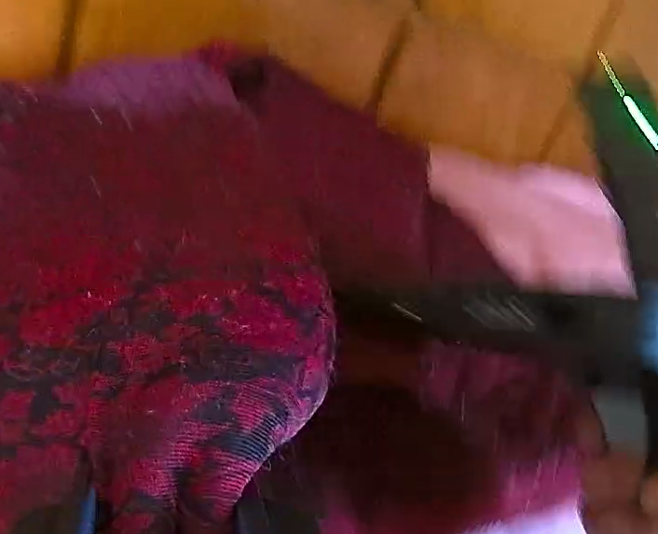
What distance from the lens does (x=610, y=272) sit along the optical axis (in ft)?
2.17

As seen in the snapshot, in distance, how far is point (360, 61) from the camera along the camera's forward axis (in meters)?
0.64

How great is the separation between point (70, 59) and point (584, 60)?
733 millimetres

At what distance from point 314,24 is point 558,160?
542 mm

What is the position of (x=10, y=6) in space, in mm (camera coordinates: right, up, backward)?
(-267, 244, -420)

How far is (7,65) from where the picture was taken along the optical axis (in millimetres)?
452

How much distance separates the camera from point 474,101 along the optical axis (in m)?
0.76

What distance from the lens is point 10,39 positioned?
0.44 metres

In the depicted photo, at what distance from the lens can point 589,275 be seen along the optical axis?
61.3cm

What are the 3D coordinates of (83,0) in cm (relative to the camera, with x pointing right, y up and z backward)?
(-20.9, 25.2, -45.3)

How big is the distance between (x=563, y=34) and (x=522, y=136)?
17.6 centimetres

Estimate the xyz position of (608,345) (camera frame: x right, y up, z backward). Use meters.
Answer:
(0.062, -0.015, -0.114)

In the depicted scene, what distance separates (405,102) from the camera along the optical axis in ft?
2.34

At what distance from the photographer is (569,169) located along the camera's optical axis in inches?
37.75

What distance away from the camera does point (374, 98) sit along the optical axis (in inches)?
26.98
